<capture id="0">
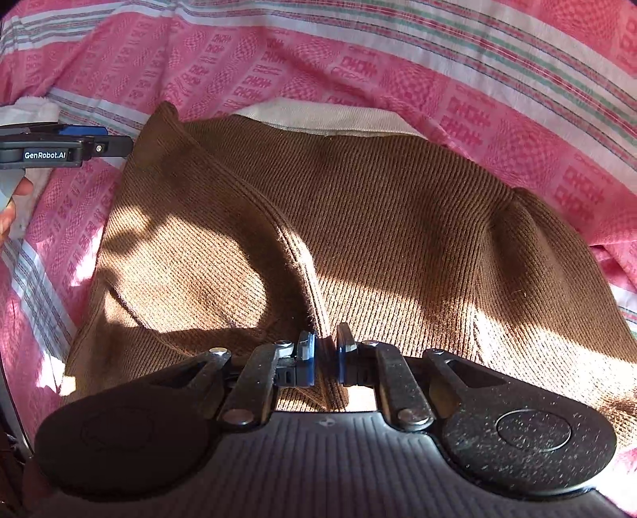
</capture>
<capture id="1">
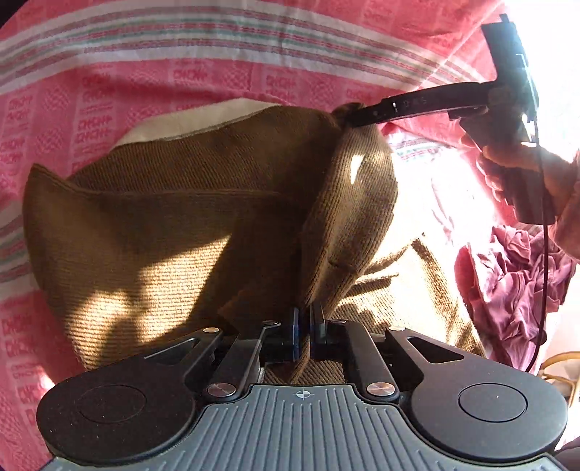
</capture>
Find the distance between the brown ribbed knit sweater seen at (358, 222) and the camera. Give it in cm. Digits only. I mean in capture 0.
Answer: 18.9
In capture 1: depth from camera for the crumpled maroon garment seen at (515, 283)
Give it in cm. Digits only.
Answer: 28.8
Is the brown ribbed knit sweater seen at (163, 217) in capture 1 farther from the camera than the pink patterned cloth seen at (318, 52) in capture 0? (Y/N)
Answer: N
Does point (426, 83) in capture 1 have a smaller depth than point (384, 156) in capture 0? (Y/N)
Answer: N
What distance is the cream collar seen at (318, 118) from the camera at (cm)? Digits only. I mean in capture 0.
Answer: 21.8
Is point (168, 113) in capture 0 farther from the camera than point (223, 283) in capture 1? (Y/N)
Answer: Y
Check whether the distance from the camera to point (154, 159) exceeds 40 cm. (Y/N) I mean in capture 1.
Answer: N
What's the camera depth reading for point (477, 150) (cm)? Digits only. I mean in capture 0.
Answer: 20.0
